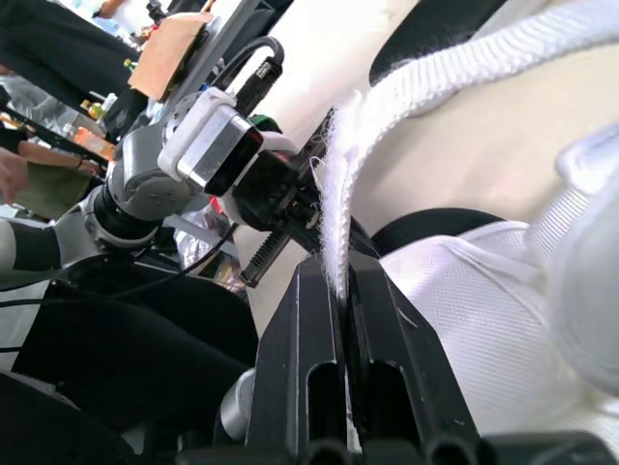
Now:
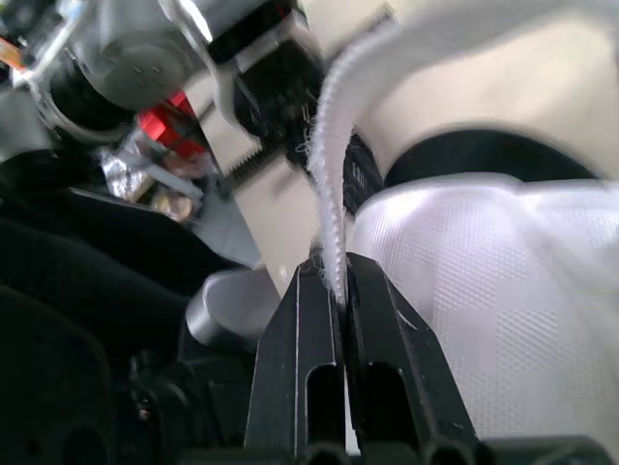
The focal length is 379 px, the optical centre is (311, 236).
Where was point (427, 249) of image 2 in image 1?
hidden
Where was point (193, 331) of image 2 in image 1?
[225, 425]
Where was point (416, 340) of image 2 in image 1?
on the gripper
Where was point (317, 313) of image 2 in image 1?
on the gripper
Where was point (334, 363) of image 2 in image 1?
on the gripper
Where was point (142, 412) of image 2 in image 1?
out of view
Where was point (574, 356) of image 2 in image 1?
out of view
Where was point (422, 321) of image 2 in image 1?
on the gripper
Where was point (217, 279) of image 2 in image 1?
[250, 372]
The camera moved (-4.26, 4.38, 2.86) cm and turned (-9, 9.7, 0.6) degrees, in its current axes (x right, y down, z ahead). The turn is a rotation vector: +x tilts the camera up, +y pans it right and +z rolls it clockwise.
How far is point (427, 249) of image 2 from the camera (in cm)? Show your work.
Match in image 1: hidden, so can't triangulate
Depth: about 12.3 cm
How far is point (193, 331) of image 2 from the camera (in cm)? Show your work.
Match in image 1: (225, 425)
Lens distortion: small
With the camera's turn undone = (225, 425) rotated by (9, -9.7, -0.6) degrees = (164, 364)
Shift in y = 364 - 331 = 33 px
Pixels from centre = 364 - 236 = 128 px
Depth = (focal length * move down - pixels from centre * move ahead) / shift = (379 * 4.38 - 128 * 2.86) / 33 = (1660.02 - 366.08) / 33 = 1293.94 / 33 = 39.2 cm
